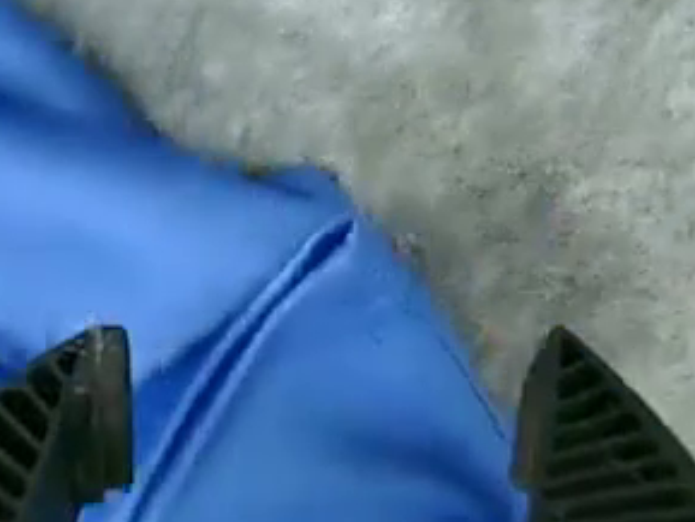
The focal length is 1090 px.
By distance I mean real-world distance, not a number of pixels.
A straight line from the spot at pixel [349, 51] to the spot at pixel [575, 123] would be 0.042 m long.
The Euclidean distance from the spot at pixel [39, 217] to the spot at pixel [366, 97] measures 0.059 m.
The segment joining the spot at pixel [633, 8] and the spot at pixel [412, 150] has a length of 0.042 m.
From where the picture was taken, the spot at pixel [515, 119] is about 0.195 m away.
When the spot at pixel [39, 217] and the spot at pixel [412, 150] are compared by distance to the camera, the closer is the spot at pixel [39, 217].
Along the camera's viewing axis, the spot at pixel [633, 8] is 0.186 m out.
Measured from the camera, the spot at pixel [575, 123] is 0.197 m away.
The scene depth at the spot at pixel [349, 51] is 0.183 m.
